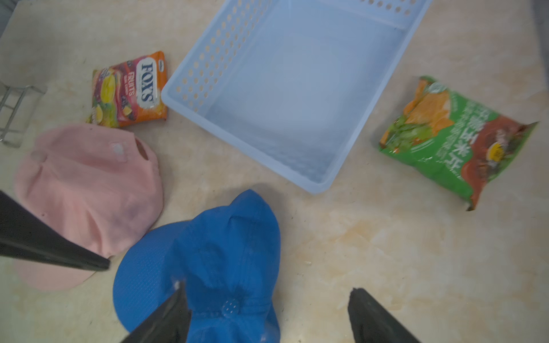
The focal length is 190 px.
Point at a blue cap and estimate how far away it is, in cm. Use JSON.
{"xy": [220, 251], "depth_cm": 21.3}
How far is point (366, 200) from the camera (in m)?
0.263
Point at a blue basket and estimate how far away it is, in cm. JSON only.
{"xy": [281, 77], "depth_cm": 32.1}
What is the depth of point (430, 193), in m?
0.252
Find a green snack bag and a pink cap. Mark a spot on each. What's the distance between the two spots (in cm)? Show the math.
Green snack bag: at (449, 136), depth: about 22.6 cm
Pink cap: at (88, 183), depth: about 24.1 cm
Difference in the image plane: about 44.2 cm
Depth difference = 24.1 - 22.6 = 1.5 cm
Total distance = sqrt(difference in the image plane^2 + depth difference^2) = sqrt(44.2^2 + 1.5^2) = 44.2 cm
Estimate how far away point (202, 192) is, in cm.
30.4
